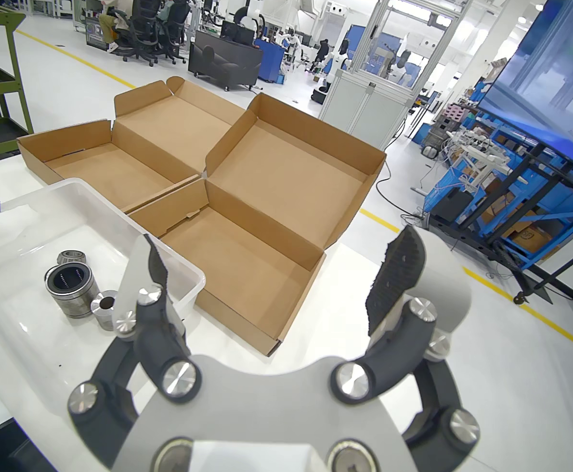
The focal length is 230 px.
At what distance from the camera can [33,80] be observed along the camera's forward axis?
5.514ft

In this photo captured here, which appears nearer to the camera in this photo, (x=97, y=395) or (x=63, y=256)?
(x=97, y=395)

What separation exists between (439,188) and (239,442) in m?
2.695

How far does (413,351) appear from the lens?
0.070 meters

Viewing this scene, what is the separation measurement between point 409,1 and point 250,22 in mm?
2121

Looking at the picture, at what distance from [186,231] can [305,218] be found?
0.247 meters

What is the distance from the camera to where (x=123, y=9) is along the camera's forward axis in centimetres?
253.7

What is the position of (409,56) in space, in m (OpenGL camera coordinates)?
(1.351, 1.967, -2.339)

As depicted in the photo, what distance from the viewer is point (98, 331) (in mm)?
307

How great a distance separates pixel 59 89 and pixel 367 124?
3.047 metres

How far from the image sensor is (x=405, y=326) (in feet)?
0.245

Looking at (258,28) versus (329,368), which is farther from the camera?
(258,28)

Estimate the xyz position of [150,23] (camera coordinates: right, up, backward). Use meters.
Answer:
(-1.808, 2.819, -2.636)

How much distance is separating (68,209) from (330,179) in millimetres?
495

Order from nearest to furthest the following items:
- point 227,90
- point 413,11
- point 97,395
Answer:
point 97,395
point 413,11
point 227,90

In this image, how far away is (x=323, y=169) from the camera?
0.505 metres

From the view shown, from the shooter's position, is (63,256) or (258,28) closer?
(63,256)

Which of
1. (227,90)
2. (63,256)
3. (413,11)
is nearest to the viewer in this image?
(63,256)

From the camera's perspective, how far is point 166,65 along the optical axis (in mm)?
3096

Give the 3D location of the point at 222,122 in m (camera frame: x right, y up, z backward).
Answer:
(-0.185, 0.323, -0.625)

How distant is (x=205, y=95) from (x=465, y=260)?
230.2cm

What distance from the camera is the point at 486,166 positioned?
1781 millimetres

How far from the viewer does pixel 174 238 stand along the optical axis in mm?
448
